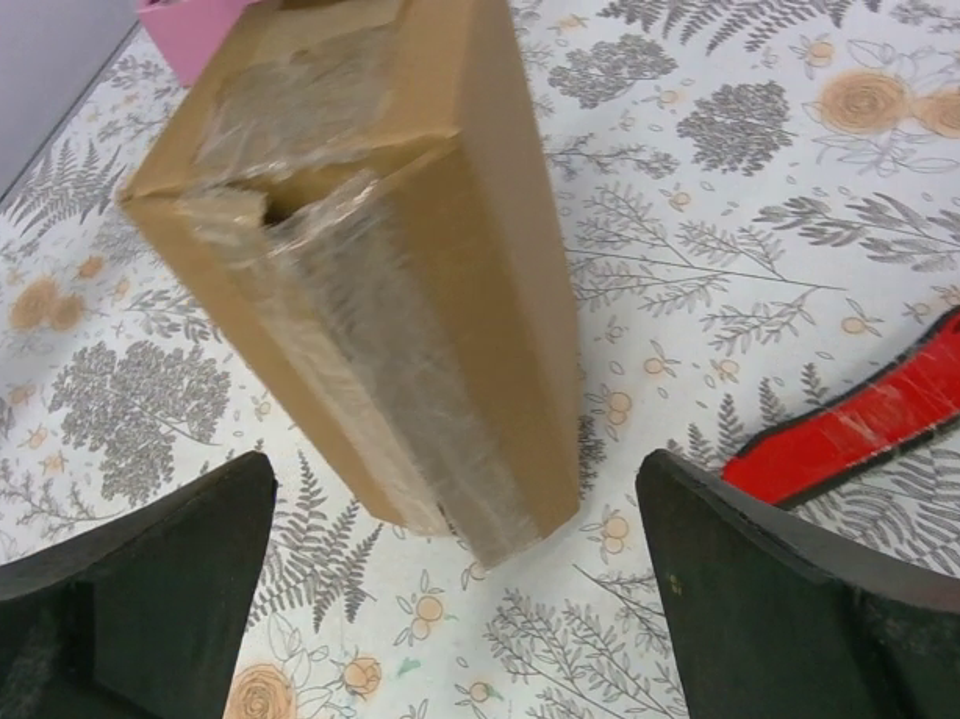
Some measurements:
Along the tool axis, the brown corrugated-cardboard express box near 338,196 sits beyond the tool tip by 2.1 in.
Moving straight along its axis, the tool tip reaches the level of the floral table covering near 831,160 after 8.6 in.
I need to move sideways to line up with the floral table covering near 831,160, and the move is 7.4 in right.
The left-right offset of the brown corrugated-cardboard express box near 338,196 with respect to the end effector is 1.1 in left.
